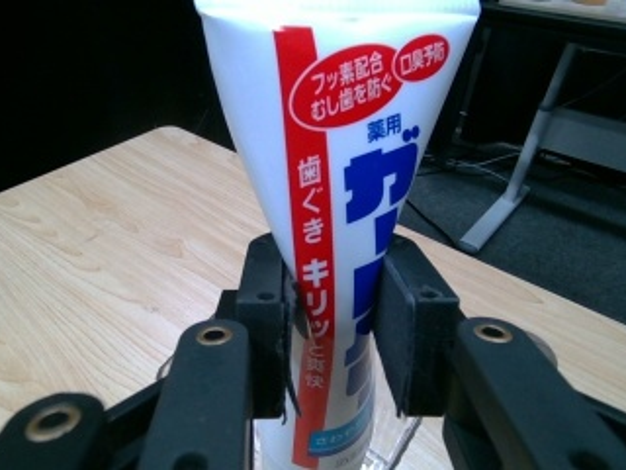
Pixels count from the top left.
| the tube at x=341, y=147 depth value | 2.7 in |
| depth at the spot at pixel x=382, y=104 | 2.7 in |
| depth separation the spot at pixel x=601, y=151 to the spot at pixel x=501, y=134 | 20.1 in |
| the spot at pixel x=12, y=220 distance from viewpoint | 17.4 in |
